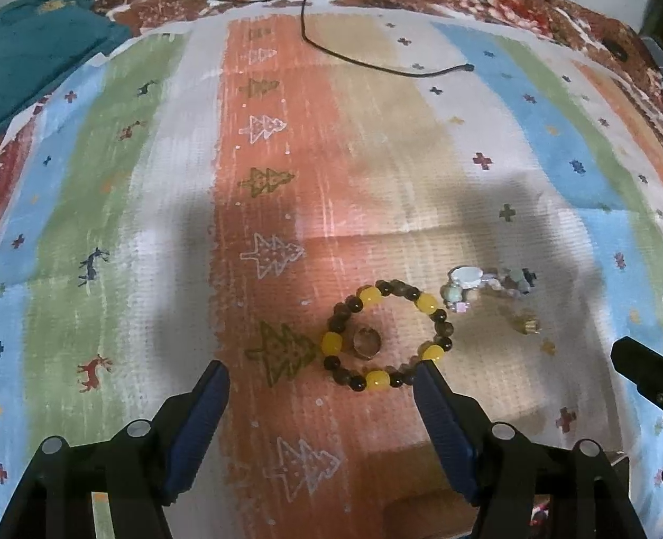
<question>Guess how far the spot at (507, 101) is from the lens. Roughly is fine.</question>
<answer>312 mm.</answer>
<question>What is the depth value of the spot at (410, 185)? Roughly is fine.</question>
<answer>245 mm.</answer>
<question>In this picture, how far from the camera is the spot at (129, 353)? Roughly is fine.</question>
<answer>177 mm.</answer>
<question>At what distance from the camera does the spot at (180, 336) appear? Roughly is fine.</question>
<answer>184 mm.</answer>
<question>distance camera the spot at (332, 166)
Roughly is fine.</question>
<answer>249 mm.</answer>
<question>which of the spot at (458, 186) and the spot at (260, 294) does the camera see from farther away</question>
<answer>The spot at (458, 186).</answer>
